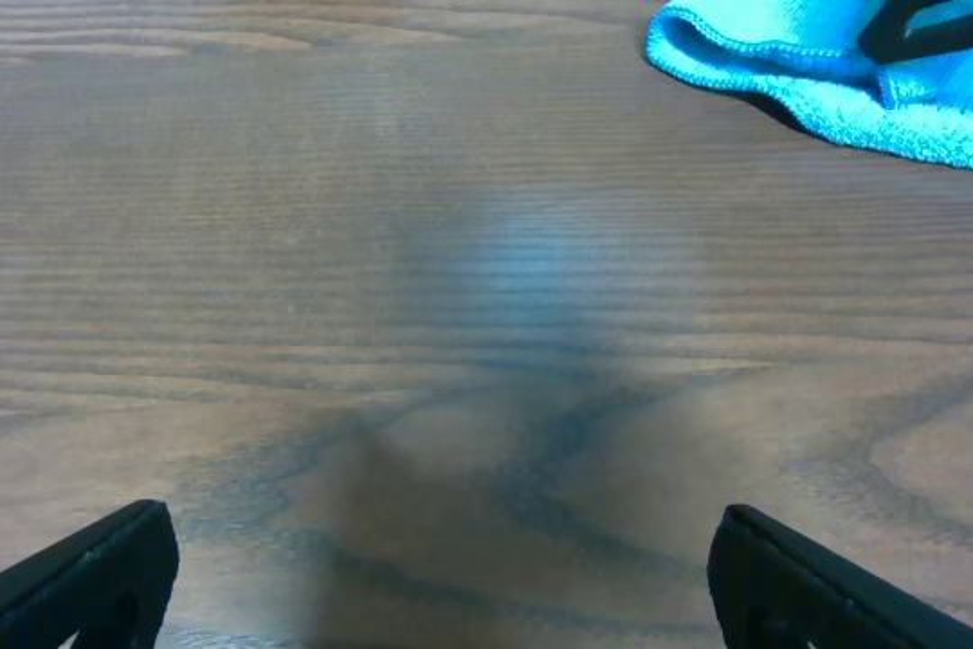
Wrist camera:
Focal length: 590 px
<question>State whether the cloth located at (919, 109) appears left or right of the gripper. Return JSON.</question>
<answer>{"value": "right"}</answer>
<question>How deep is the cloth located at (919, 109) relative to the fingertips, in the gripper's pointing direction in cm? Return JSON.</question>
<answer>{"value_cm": 19.8}</answer>
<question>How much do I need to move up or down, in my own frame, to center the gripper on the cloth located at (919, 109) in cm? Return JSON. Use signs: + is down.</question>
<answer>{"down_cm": -4.6}</answer>
